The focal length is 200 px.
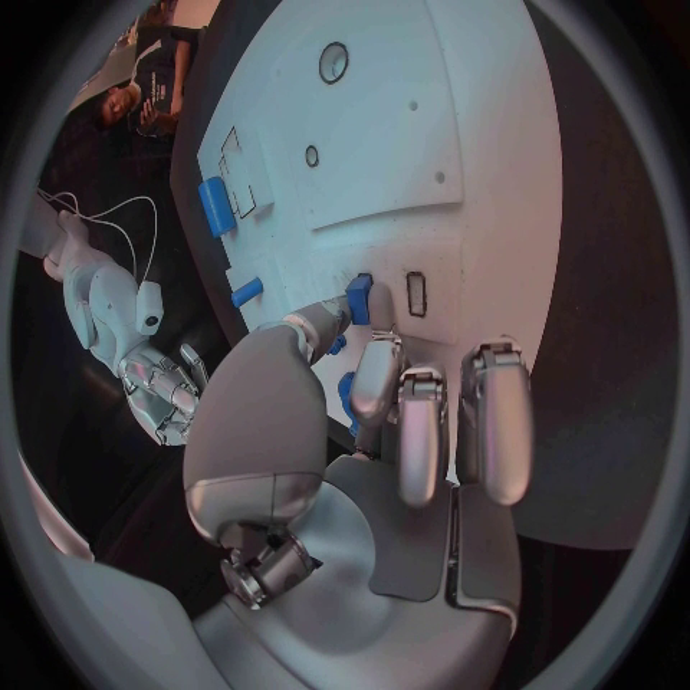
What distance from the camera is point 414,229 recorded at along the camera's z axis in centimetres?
10.7

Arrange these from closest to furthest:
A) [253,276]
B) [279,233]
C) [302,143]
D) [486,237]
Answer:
[486,237], [302,143], [279,233], [253,276]

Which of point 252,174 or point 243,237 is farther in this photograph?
point 243,237

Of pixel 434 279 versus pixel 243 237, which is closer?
pixel 434 279

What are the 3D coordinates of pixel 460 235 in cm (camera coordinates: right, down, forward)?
(6.2, -4.9, 9.3)

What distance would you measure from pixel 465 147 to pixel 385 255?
0.073 meters

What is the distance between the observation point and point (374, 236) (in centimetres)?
12.4

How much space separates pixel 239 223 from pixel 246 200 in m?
0.074

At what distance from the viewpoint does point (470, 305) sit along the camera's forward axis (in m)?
0.110

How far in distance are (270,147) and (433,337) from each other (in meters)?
0.185

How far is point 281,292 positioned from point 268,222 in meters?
0.067

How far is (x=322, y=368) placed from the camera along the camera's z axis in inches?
10.35

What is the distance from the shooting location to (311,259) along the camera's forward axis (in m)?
0.169

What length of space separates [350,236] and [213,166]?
0.225 metres

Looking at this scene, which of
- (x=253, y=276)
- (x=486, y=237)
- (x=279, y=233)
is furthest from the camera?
(x=253, y=276)

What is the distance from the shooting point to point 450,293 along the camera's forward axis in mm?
111

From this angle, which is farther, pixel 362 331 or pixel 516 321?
pixel 362 331

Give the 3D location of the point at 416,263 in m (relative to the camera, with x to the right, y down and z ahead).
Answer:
(0.042, -0.041, 0.116)

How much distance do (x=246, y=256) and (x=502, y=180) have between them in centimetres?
27.0

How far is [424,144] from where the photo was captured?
7.6 centimetres

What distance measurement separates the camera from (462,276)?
0.342ft

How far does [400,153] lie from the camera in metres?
0.084

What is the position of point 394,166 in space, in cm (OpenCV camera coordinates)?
(2.4, -7.9, 9.0)
